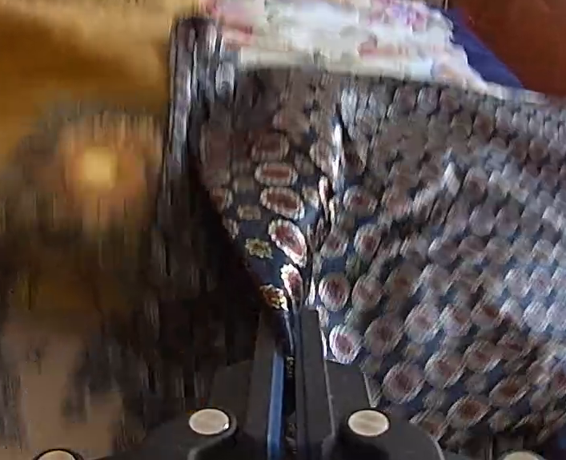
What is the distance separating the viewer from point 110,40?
8.60 inches

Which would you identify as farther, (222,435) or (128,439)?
(128,439)

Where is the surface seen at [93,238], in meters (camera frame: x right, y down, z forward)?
(-0.060, 0.003, 0.148)

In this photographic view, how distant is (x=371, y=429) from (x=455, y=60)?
46.88 inches

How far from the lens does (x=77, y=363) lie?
16.0cm

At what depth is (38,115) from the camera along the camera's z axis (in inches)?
7.45

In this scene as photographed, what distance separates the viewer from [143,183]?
16.9cm

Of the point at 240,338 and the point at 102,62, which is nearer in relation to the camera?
the point at 240,338

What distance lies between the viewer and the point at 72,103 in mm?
195

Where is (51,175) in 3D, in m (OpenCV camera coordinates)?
(-0.080, -0.018, 0.157)

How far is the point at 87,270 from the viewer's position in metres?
0.149

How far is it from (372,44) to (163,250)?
1005 mm

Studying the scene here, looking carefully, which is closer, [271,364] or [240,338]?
[271,364]

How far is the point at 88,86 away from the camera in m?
0.206

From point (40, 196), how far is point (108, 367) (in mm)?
63

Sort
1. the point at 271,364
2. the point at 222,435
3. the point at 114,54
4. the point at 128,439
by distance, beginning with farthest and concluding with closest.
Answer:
the point at 114,54 → the point at 128,439 → the point at 271,364 → the point at 222,435

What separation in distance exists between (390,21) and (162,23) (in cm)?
107.5

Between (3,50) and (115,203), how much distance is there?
0.133m

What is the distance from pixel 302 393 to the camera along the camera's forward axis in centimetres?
8.7

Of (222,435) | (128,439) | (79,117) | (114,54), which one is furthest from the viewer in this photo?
(114,54)

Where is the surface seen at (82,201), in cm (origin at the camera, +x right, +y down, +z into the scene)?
(-6.6, -0.9, 15.3)

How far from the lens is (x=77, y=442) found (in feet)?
0.463

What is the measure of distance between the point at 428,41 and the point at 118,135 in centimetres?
113.8
